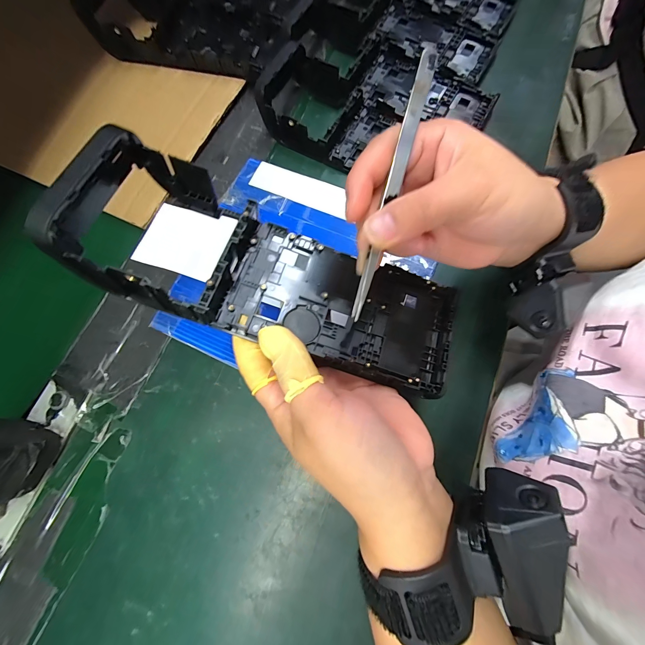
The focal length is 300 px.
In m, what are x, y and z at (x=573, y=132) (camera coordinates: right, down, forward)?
(0.453, -0.342, 0.545)

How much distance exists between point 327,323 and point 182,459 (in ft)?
0.541

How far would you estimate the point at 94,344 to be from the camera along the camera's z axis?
0.263m

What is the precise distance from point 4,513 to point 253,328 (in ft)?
0.837

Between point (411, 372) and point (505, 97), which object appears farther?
point (505, 97)

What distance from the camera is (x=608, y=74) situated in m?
0.496

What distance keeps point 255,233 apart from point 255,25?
0.315 m

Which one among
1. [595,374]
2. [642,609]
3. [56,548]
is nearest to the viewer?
[642,609]

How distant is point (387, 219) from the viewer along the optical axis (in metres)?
0.143

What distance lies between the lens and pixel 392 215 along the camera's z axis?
0.469 feet

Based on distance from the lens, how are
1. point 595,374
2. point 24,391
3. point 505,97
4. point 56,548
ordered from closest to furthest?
point 595,374
point 56,548
point 505,97
point 24,391

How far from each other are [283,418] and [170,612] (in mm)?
188

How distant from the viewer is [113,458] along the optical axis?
24.0cm

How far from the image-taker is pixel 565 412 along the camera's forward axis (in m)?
0.172

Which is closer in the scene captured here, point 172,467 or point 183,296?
point 172,467

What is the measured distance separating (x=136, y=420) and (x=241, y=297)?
157mm

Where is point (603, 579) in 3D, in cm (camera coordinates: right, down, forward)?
(11.9, 10.9, 12.9)

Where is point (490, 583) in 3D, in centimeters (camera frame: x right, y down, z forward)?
(7.7, 12.0, 13.8)

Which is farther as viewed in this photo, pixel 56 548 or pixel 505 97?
pixel 505 97

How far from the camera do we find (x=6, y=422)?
0.728ft

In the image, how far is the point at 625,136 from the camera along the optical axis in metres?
0.530

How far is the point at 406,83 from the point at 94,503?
1.592 ft

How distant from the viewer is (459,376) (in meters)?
0.250
